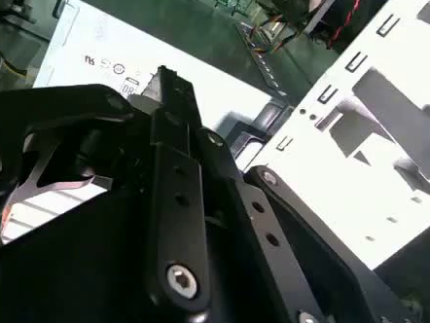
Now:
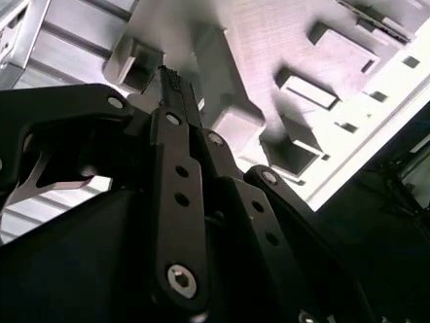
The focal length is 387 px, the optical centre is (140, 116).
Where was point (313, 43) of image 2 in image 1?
out of view
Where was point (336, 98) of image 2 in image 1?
out of view
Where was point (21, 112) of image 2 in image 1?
on the gripper
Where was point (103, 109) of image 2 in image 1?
on the gripper
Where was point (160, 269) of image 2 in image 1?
on the gripper
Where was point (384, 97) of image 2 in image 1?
out of view
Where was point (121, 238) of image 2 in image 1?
on the gripper
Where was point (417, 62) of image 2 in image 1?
out of view
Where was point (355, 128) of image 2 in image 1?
out of view
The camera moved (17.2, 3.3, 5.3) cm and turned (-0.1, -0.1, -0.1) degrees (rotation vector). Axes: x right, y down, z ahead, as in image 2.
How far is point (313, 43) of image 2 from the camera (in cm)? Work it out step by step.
Same point in image 1: out of view, so can't triangulate
Estimated depth ≈ 31.8 cm
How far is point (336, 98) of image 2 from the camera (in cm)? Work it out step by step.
Same point in image 1: out of view, so can't triangulate
Estimated depth ≈ 34.5 cm
